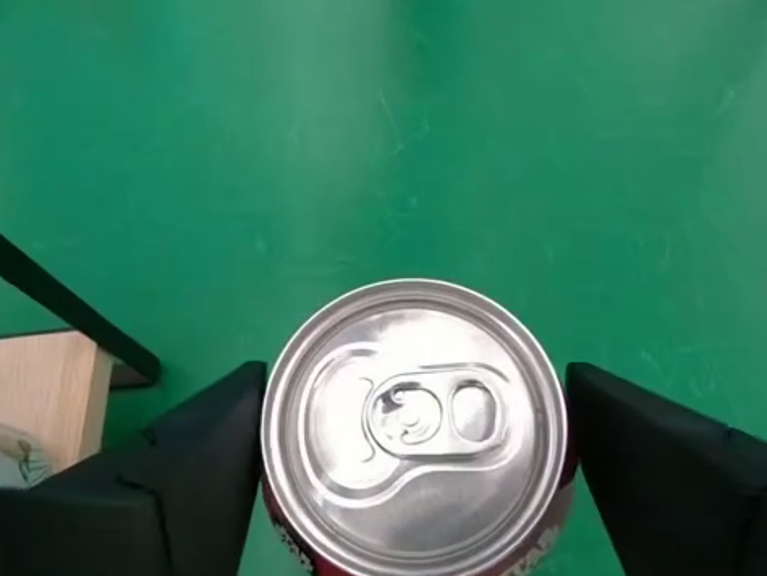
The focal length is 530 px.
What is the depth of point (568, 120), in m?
0.279
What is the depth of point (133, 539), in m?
0.056
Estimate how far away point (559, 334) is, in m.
0.227
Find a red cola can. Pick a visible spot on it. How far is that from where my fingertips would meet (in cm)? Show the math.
Where the fingertips would meet: pixel (418, 389), depth ≈ 11.0 cm
Red cola can: pixel (421, 468), depth ≈ 8.9 cm
Forward = object depth − fingertip depth = 8.9 − 11.0 = -2.1 cm
Right of the fingertips ≈ -0.1 cm
Down from the fingertips ≈ 1.0 cm
Distance = √(forward² + right² + down²) = √((-2.1)² + (-0.1)² + 1.0²) = 2.3 cm
